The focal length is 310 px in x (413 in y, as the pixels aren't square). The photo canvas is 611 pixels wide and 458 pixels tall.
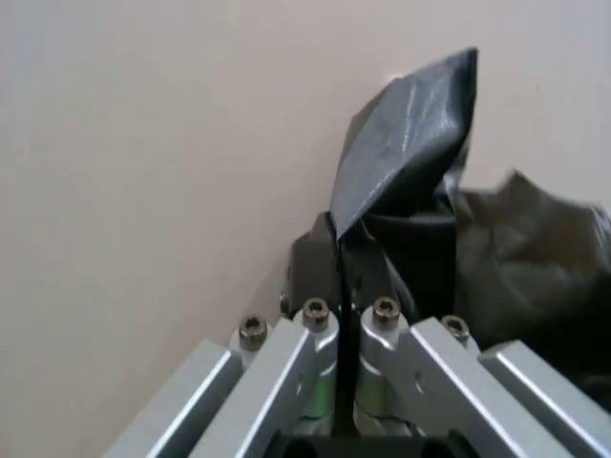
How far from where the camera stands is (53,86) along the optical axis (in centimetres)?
31.7

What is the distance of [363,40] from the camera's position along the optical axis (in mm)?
383

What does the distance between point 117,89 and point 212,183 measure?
0.401ft

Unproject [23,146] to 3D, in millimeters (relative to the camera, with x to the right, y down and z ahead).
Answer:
(-291, -67, 318)

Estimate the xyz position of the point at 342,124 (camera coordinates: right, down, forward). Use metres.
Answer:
(0.048, -0.102, 0.392)

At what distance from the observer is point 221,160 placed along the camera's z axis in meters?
0.366

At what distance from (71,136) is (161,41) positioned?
0.123 m

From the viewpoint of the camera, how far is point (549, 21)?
43.7 cm

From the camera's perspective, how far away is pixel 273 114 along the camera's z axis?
0.372 m

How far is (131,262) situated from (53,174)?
4.08 inches

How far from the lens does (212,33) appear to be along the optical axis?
1.126 ft

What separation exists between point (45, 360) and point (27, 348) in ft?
0.066

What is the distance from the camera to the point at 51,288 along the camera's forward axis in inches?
13.53

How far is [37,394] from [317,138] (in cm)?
39.8

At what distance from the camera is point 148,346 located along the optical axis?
37.7 cm

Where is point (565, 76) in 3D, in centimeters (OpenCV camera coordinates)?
(38.6, -17.3, 45.7)

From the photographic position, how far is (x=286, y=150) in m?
0.381

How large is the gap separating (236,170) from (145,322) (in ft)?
0.576
